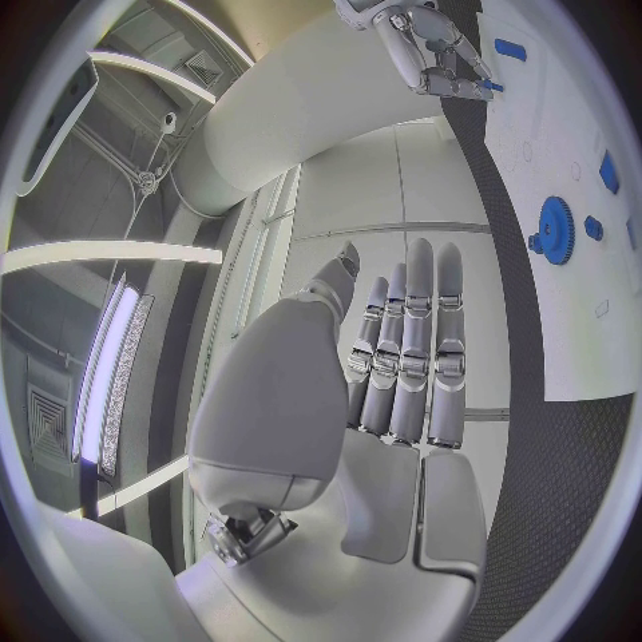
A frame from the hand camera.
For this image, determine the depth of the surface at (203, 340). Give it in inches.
52.4 in
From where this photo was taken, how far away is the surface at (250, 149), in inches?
45.1 in
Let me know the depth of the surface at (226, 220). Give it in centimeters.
176.7 cm
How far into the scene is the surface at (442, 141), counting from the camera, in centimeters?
102.6 cm
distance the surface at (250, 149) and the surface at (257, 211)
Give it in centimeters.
85.7 cm
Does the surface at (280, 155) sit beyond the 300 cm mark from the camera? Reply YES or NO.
NO
